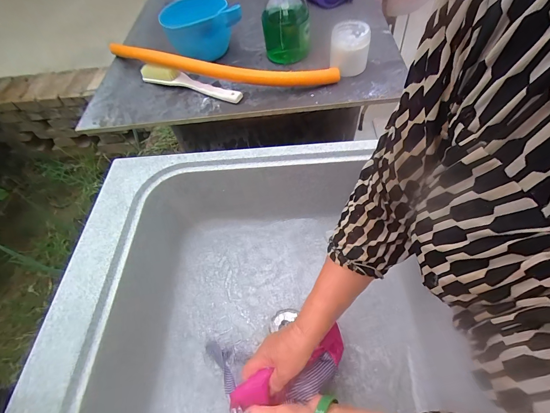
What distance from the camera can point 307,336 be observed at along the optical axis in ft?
1.163

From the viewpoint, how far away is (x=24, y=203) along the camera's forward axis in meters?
1.519

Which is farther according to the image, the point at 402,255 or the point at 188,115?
the point at 188,115

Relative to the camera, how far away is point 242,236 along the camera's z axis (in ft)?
1.962

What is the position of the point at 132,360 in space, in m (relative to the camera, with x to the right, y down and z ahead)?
(-0.237, 0.254, 0.461)

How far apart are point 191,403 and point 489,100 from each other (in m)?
0.536

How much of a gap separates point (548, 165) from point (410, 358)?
40.6 centimetres

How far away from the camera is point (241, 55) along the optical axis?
0.578 m

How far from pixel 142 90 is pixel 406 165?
20.64 inches

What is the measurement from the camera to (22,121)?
159.6 cm

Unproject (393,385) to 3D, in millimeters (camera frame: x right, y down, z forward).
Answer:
(180, 273, 424)

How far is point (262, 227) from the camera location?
23.60 inches

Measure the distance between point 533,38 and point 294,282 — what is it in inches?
18.61

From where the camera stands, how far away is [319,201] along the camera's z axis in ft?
1.820

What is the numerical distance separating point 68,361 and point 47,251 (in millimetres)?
1379

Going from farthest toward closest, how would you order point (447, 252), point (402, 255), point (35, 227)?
point (35, 227), point (402, 255), point (447, 252)

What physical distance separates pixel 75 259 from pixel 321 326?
0.355 m

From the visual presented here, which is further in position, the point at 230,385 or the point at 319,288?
the point at 230,385

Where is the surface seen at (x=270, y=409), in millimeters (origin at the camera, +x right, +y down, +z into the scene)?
(-6, 255, 352)

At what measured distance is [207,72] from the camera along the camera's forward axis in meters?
0.486

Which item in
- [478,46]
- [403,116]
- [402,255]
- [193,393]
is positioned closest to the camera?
[478,46]

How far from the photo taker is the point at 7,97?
4.775 feet

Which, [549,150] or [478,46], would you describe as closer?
[549,150]
